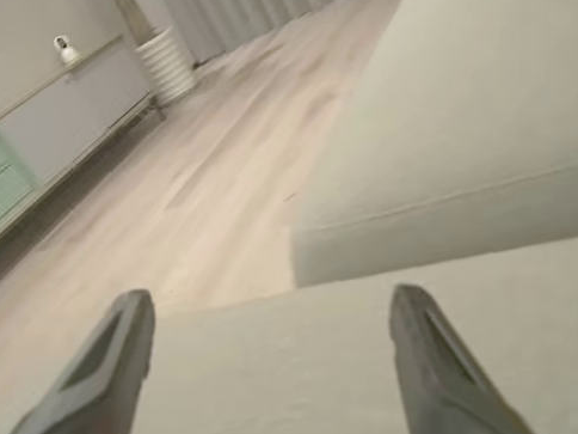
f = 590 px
The real-world distance between point (x=202, y=288) and point (x=251, y=350) is approximately 0.98 m.
Looking through the camera, point (x=299, y=59) is about 2.85 m away.
As the crow flies, point (x=217, y=254) to point (x=457, y=165) is 1.01 m.
Subtracting the depth of point (x=557, y=324) from that of point (x=143, y=23) gives 3.20 m.
Point (x=217, y=254) is at a depth of 1.47 m.
